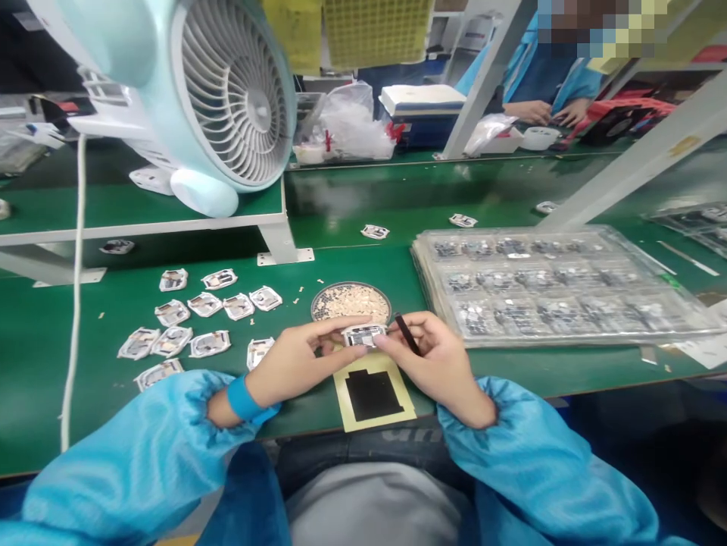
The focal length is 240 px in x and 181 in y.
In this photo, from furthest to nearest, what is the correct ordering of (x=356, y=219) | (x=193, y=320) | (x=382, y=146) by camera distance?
(x=356, y=219), (x=382, y=146), (x=193, y=320)

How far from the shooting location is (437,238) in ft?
1.326

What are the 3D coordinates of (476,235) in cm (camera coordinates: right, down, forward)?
(18.3, -8.1, 40.5)

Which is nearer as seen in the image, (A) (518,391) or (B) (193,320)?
(A) (518,391)

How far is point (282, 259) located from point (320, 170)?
455mm

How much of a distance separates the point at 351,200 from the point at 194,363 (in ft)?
2.268

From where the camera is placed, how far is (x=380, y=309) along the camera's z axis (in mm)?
354

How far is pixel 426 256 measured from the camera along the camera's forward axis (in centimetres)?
38.0

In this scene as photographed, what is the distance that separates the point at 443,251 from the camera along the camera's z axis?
1.283 feet

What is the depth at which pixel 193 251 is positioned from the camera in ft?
1.457

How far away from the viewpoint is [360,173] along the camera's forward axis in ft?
2.313

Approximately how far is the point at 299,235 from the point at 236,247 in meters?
0.365

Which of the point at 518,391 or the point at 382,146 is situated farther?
the point at 382,146

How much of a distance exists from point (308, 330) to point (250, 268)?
25.4 centimetres

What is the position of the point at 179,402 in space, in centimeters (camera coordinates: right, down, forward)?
(-16.0, 14.9, 19.1)

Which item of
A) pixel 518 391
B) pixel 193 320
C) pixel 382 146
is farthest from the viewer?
pixel 382 146

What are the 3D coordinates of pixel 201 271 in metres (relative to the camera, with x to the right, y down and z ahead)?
(-0.291, -0.005, 0.396)

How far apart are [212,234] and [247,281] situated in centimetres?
19.5

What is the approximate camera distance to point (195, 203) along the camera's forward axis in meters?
0.222

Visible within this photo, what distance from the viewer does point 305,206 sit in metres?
0.741

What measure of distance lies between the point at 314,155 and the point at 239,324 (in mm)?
598

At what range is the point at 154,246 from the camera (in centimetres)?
43.3
